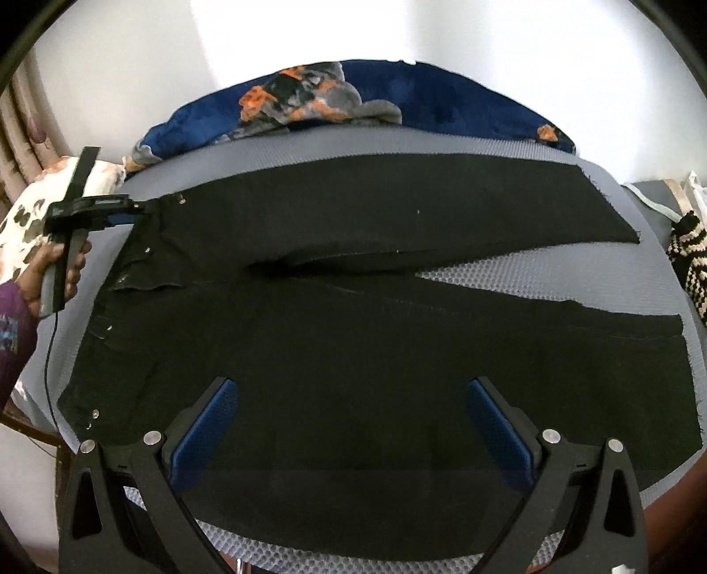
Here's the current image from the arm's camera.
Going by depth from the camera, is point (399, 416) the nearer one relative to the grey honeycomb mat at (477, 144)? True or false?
true
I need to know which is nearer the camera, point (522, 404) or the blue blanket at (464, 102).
Point (522, 404) is in front.
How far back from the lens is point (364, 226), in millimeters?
Around 249 millimeters.
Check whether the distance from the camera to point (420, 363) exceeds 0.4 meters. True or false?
false
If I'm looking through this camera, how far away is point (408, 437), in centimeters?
Approximately 15.4 centimeters.
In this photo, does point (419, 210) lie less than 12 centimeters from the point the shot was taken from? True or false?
false
